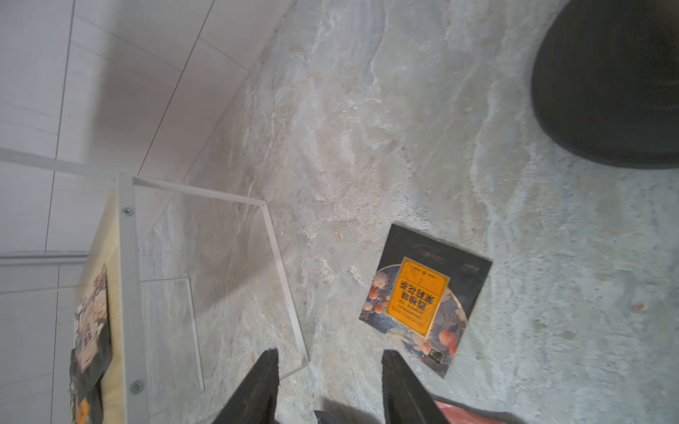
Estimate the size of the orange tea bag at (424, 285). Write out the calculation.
Physical size ≈ 8.9 cm
Edge pixels: (401, 345), (442, 242)
Size in pixels = √((442 - 401)² + (345 - 242)²) = 111 px
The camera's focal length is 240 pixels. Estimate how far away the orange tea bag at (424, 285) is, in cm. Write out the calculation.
Depth = focal length × physical size / size in pixels = 240 × 8.9 / 111 = 19.2 cm
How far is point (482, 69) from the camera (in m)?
0.174
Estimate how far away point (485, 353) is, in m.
0.165
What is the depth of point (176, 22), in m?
0.322
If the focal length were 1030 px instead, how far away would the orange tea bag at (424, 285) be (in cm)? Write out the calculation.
Depth = focal length × physical size / size in pixels = 1030 × 8.9 / 111 = 82.6 cm
